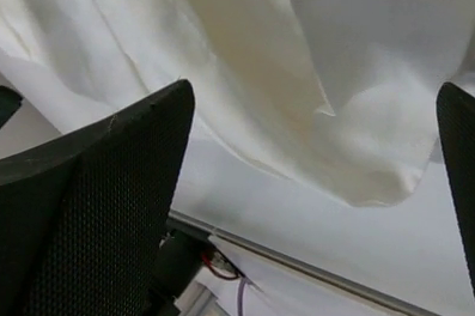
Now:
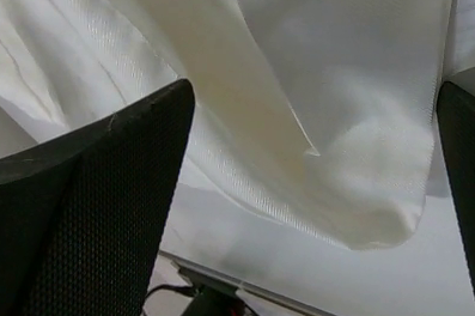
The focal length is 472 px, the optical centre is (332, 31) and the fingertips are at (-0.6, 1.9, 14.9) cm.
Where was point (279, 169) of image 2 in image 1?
[284, 124]
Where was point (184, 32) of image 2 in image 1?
out of view
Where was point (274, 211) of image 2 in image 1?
[277, 164]
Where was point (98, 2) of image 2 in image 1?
out of view
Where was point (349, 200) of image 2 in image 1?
[354, 159]
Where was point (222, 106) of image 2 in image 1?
[235, 59]
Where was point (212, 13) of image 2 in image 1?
out of view
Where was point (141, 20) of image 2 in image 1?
out of view
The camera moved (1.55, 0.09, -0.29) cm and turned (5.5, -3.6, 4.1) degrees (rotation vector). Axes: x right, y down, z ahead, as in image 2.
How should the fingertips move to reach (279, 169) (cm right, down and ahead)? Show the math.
Match in image 1: (284, 124)
Lens distortion: small
With the camera's turn undone = (284, 124) rotated by (-5.5, 3.6, -4.1) degrees = (322, 174)
Parallax in x = 322 - 279 = 43 px
Pixels from centre = 322 - 332 = -10 px
Depth = (focal length × move right - pixels from centre × move ahead) / parallax = (472 × 1.55 - (-10) × (-0.29)) / 43 = (731.6 - 2.9) / 43 = 728.7 / 43 = 16.9 cm
Right of the camera = (x - centre x) × depth / focal length = (279 - 332) × 16.9 / 472 = -1.9 cm
Down from the camera = (y - centre y) × depth / focal length = (169 - 31) × 16.9 / 472 = 4.9 cm
From the fingertips = (right, down, depth) - fingertips = (-1.9, 4.9, 16.9) - (-0.6, 1.9, 14.9) = (-1.3, 3.0, 2.0) cm
Would the fingertips close on that exact spot? no
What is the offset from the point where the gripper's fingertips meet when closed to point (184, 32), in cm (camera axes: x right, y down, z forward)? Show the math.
Match in image 1: out of view, so can't triangulate
Depth ≈ 16.6 cm
Right of the camera = (x - centre x) × depth / focal length = (184 - 332) × 16.6 / 472 = -5.2 cm
Down from the camera = (y - centre y) × depth / focal length = (32 - 31) × 16.6 / 472 = 0.0 cm
From the fingertips = (right, down, depth) - fingertips = (-5.2, 0.0, 16.6) - (-0.6, 1.9, 14.9) = (-4.6, -1.9, 1.7) cm
Would the fingertips close on that exact spot? no
